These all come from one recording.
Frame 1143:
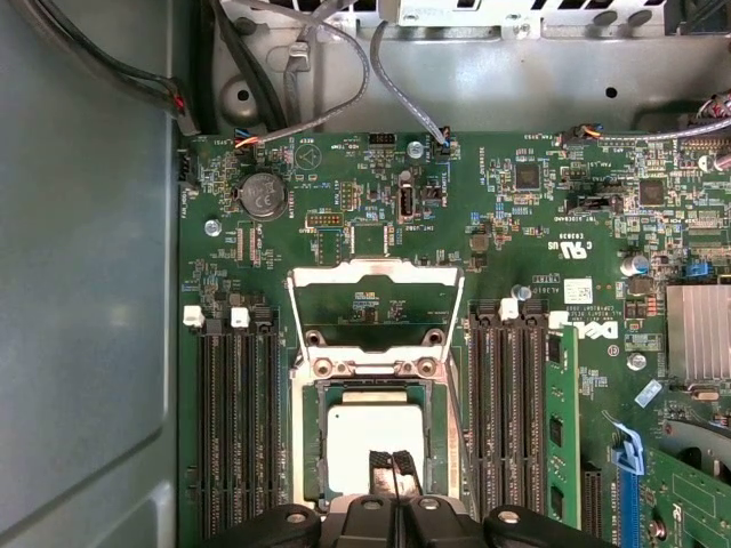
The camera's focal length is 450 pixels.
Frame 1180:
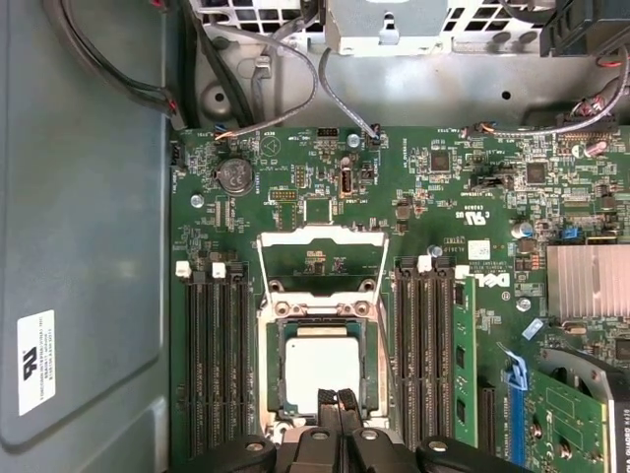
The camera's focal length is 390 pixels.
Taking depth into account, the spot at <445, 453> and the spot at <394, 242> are 14.7 centimeters apart.
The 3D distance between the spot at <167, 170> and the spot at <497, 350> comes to 22.4 centimeters.
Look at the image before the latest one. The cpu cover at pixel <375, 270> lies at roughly 15.4 centimeters from the camera.
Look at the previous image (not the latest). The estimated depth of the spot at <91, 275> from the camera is 14.9 centimeters.
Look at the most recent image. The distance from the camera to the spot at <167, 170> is 23.2 centimeters.
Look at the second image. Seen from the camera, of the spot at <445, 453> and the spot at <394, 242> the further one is the spot at <394, 242>.
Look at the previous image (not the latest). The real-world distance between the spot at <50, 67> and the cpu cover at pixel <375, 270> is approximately 11.4 centimeters.
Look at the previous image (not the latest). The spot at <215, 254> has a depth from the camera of 21.0 centimeters.
